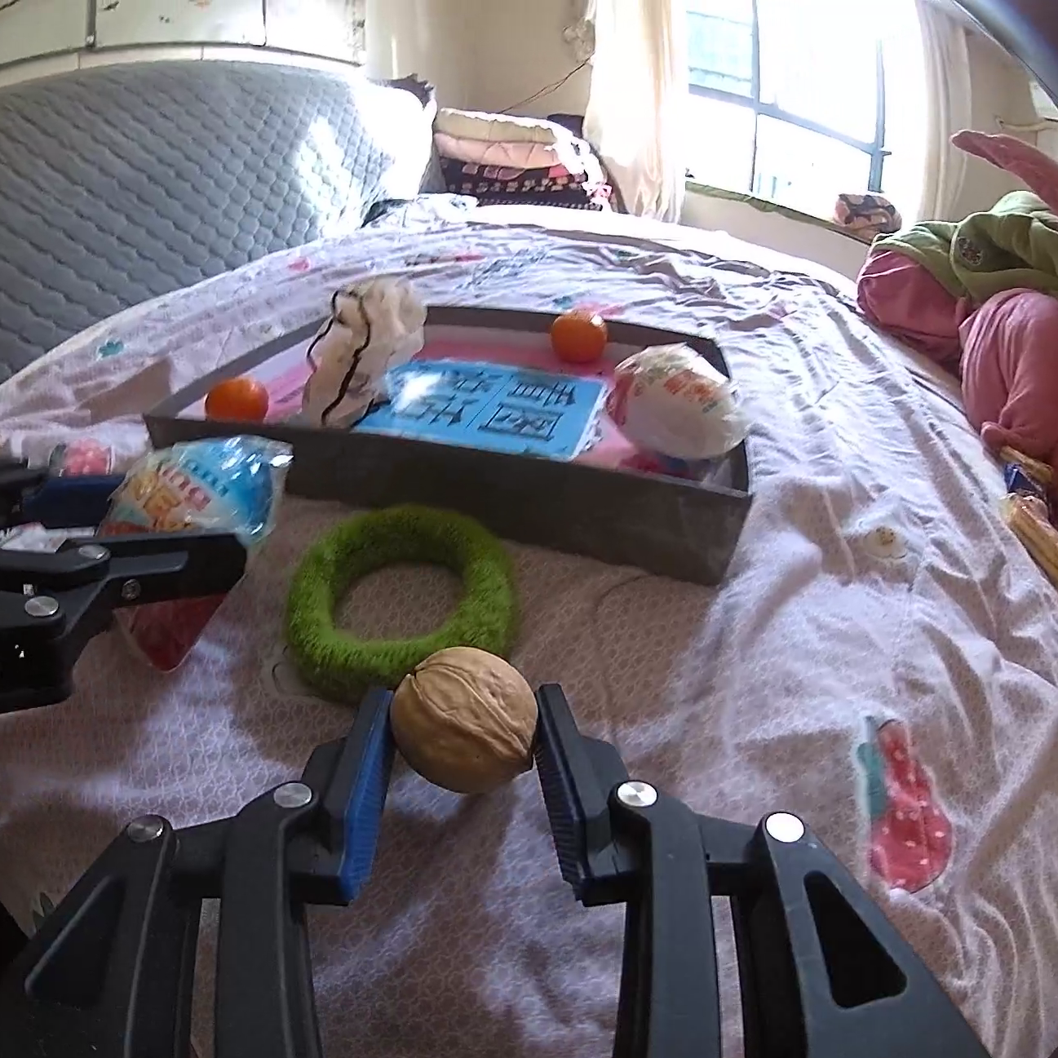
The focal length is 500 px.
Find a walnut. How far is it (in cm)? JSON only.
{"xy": [464, 719], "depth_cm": 10.0}
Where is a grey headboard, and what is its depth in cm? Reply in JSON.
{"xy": [105, 229], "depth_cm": 52.2}
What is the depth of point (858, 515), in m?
0.20
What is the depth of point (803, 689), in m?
0.13
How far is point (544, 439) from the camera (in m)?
0.24
